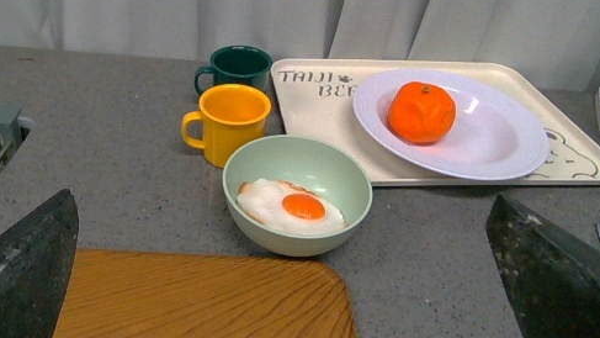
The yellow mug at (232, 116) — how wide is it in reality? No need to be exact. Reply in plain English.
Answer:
Around 9 cm, I'd say.
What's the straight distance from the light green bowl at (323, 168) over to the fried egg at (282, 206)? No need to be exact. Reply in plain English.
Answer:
Roughly 6 cm.
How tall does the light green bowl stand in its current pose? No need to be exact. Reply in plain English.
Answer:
I'd say 5 cm.
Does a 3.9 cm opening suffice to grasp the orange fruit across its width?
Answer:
No
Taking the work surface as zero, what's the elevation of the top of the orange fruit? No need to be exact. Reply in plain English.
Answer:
It reaches 7 cm.
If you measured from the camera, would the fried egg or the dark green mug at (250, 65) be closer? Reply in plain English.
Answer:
the fried egg
